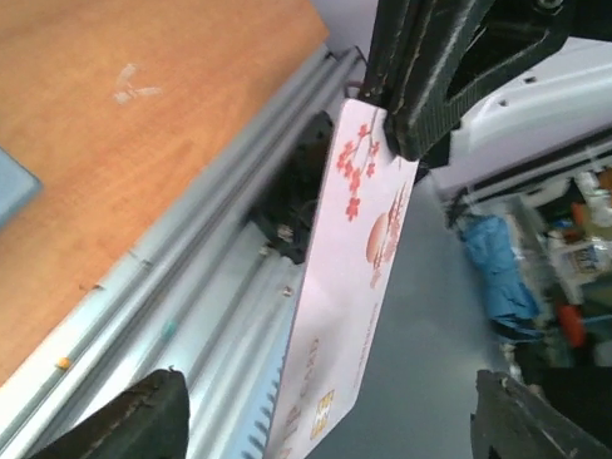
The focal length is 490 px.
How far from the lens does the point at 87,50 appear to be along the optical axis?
0.321 meters

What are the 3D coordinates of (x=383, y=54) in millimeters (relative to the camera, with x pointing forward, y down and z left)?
(102, -37, -16)

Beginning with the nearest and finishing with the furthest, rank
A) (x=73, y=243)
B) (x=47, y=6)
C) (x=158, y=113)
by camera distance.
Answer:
1. (x=73, y=243)
2. (x=47, y=6)
3. (x=158, y=113)

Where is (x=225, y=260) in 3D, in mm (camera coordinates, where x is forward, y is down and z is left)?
(360, 22, 58)

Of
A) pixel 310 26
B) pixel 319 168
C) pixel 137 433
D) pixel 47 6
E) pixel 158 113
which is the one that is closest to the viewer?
pixel 137 433

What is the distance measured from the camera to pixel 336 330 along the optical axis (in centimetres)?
11.4

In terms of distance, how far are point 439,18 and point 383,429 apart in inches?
16.55

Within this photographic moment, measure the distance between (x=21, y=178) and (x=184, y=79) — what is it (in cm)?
18.4

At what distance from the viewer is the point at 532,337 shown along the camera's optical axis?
2.459 ft

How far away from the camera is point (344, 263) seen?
0.105 m

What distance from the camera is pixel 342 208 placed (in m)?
0.096

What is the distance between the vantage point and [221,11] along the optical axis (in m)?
0.458

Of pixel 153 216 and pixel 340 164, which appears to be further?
pixel 153 216

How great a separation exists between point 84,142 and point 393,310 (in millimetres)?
360

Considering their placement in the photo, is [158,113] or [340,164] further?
[158,113]

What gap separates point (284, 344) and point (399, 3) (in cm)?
30.9

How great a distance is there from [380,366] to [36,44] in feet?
1.261

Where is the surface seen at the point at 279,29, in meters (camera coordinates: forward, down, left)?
(0.536, -0.219, 0.029)

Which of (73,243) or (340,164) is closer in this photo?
(340,164)

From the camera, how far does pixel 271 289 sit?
1.270 feet

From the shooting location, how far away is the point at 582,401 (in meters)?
1.266

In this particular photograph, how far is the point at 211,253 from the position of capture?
35.1cm
